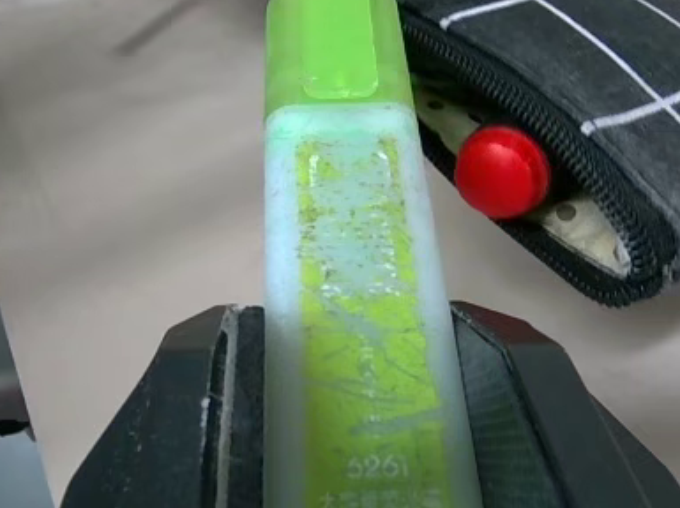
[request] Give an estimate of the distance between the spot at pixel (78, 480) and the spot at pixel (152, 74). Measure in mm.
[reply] 252mm
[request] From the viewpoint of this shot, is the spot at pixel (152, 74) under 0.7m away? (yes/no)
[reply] Yes
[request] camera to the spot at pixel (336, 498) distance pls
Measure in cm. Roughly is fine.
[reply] 8cm
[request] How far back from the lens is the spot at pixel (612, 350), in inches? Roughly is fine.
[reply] 7in
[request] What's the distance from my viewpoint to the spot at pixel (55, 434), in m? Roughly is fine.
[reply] 0.21m
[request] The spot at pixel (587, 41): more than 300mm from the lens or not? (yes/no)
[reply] No
